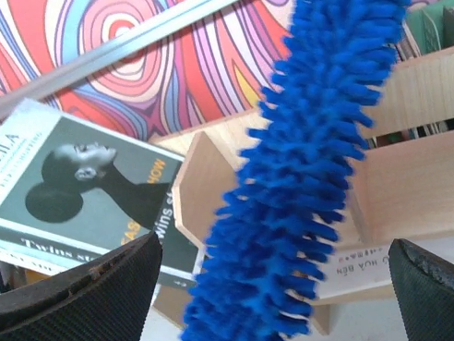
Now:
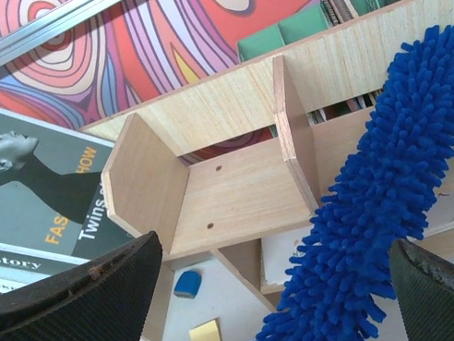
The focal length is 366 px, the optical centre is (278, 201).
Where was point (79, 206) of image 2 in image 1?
[149, 213]
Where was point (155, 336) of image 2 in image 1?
hidden
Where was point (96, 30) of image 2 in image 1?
[166, 46]
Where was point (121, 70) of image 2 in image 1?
[184, 82]
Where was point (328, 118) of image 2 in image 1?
[379, 145]
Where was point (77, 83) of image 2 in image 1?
[144, 93]
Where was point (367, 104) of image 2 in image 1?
[420, 134]
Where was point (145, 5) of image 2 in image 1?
[212, 24]
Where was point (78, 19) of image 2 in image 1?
[152, 39]
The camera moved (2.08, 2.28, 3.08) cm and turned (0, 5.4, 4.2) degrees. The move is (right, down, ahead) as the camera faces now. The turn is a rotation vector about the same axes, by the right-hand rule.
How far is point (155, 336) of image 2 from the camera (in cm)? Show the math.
In image 1: hidden, so can't triangulate
Depth ≈ 65.3 cm
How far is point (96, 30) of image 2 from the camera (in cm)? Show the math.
In image 1: (166, 46)
Lens distortion: small
Corrected for the turn = (166, 46) rotated by (0, -5.4, -4.2) degrees = (115, 51)
Parallax in y = 51 − 30 = 21 px
Pixels from centre = 51 − 201 = -150 px
Depth = (focal length × move down − pixels from centre × move ahead) ÷ parallax = (366 × 2.28 − (-150) × 3.08) ÷ 21 = (834.48 − (-462)) ÷ 21 = 1296.48 ÷ 21 = 61.7 cm
